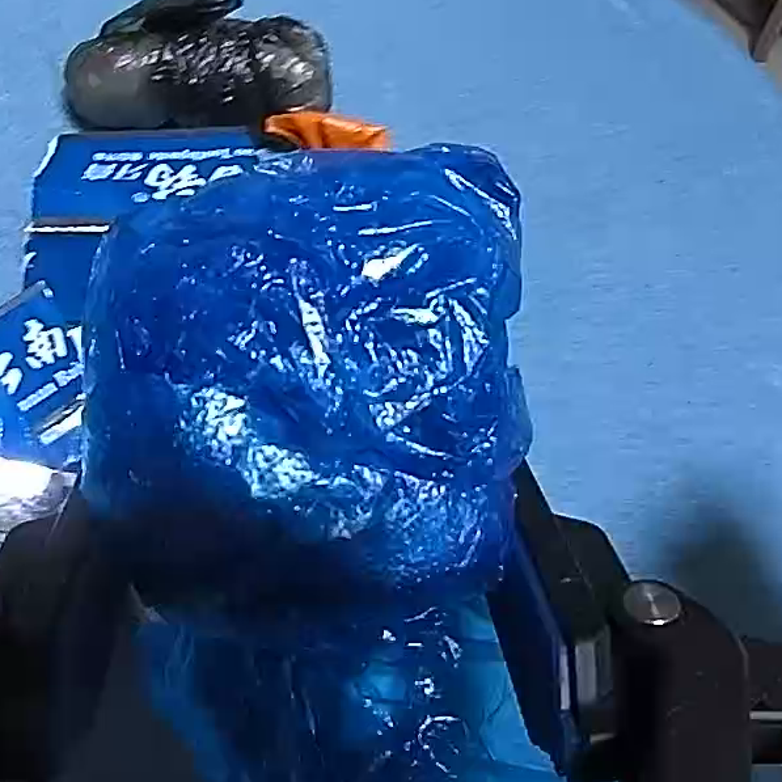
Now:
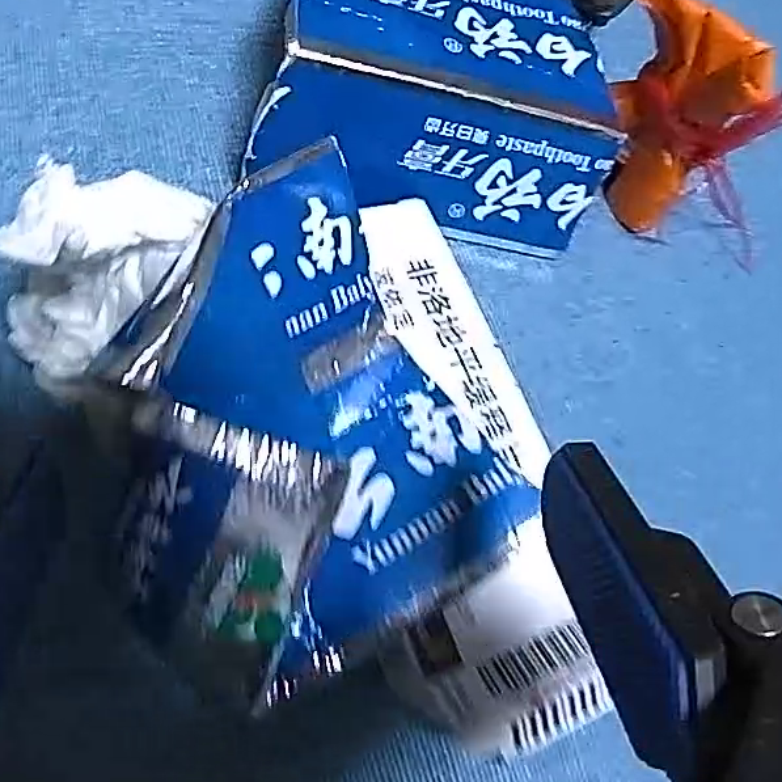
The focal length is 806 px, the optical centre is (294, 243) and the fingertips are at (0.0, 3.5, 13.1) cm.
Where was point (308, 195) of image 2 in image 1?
[27, 319]
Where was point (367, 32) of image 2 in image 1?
[82, 203]
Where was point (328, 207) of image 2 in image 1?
[43, 324]
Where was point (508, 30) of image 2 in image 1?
[190, 173]
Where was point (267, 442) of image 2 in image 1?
[13, 464]
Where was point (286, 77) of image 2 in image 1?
[32, 246]
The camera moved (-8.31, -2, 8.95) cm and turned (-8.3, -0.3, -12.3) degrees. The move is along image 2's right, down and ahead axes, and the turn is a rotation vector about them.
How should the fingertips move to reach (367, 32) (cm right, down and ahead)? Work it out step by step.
Same point in image 1: (82, 203)
Lens distortion: small
Corrected for the turn = (82, 203) rotated by (8.3, 0.3, 12.3) degrees = (108, 40)
Shift in x = 108 - 367 = -259 px
Pixels from centre = 108 - 294 = -186 px
Depth = (focal length · move right - pixels from centre · move ahead) / shift = (806 · (-8.31) - (-186) · 8.95) / (-259) = (-6697.86 - (-1664.7)) / (-259) = -5033.16 / (-259) = 19.4 cm
Right of the camera = (x - centre x) · depth / focal length = (367 - 294) · 19.4 / 806 = 1.8 cm
Down from the camera = (y - centre y) · depth / focal length = (32 - 243) · 19.4 / 806 = -5.1 cm
Offset = (right, down, depth) - fingertips = (1.8, -5.1, 19.4) - (0.0, 3.5, 13.1) = (1.8, -8.6, 6.3) cm
Is that point where the fingertips would close? no
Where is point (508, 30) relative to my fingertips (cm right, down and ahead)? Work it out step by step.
Same point in image 1: (190, 173)
Lens distortion: small
Corrected for the turn = (190, 173) rotated by (8.3, 0.3, 12.3) degrees = (222, 33)
Shift in x = 222 - 508 = -286 px
Pixels from centre = 222 - 294 = -72 px
Depth = (focal length · move right - pixels from centre · move ahead) / shift = (806 · (-8.31) - (-72) · 8.95) / (-286) = (-6697.86 - (-644.4)) / (-286) = -6053.46 / (-286) = 21.2 cm
Right of the camera ≈ 5.9 cm
Down from the camera ≈ -5.9 cm
Offset = (right, down, depth) - fingertips = (5.9, -5.9, 21.2) - (0.0, 3.5, 13.1) = (5.9, -9.4, 8.1) cm
Is that point where the fingertips would close? no
